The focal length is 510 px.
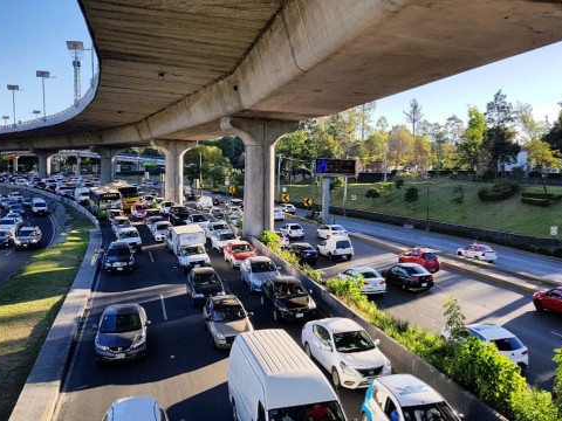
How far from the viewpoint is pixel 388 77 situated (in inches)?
741

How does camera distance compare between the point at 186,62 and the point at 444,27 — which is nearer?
the point at 444,27

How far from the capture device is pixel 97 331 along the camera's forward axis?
17667 millimetres

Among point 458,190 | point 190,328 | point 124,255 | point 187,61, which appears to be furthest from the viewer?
point 458,190

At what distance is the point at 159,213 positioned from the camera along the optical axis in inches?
2021

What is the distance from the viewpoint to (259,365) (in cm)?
1053

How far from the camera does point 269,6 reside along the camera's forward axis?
16.3 metres

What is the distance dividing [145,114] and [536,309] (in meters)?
38.5

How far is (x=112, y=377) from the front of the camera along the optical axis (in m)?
15.3

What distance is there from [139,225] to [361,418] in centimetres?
4372

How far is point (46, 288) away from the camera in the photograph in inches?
1019

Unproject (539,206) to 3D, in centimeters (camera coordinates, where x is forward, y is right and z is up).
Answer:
(5877, 3018, 48)

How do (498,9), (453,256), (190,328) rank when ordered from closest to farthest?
(498,9)
(190,328)
(453,256)

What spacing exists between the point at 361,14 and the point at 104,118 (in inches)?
1804

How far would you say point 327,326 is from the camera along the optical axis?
1524 centimetres

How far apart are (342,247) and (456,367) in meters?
22.0

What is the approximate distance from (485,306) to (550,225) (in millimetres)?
34921

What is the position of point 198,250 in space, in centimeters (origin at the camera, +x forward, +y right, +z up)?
(3027, -492, -241)

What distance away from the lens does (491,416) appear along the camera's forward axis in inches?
415

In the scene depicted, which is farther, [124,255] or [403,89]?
[124,255]

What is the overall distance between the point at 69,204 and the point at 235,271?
178 feet

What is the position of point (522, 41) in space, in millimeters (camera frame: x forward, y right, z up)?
(13127, 6310, 4416)
